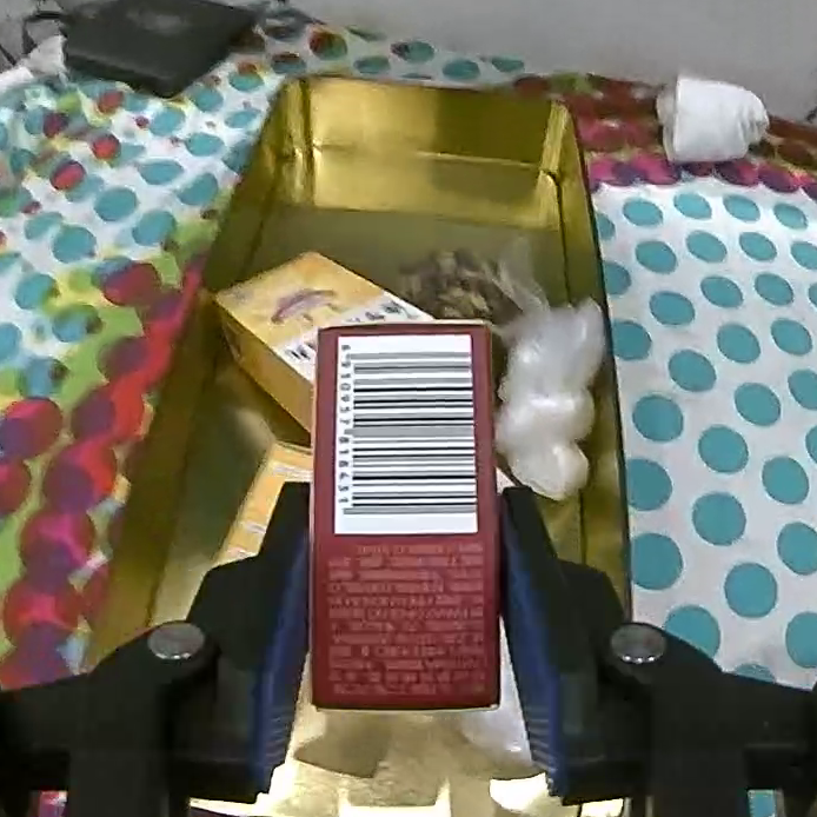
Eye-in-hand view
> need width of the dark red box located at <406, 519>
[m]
roughly 0.027m
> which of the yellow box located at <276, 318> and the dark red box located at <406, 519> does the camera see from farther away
the yellow box
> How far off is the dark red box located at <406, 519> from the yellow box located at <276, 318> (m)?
roughly 0.171m
